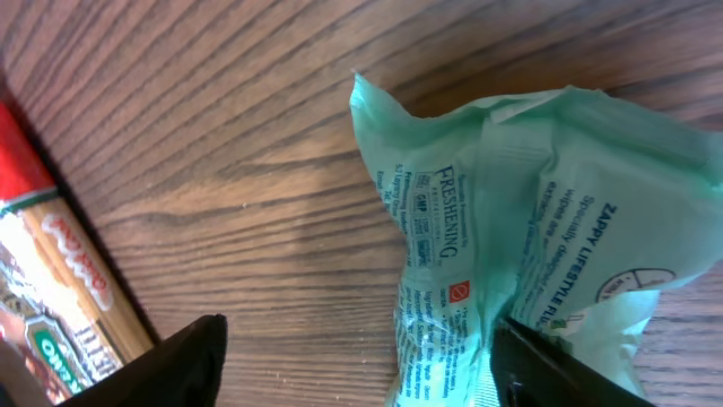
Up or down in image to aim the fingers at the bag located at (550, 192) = Up.
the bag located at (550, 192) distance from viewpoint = 0.076 m.
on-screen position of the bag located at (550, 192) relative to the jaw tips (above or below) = Above.
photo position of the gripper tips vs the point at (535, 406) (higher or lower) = Higher.
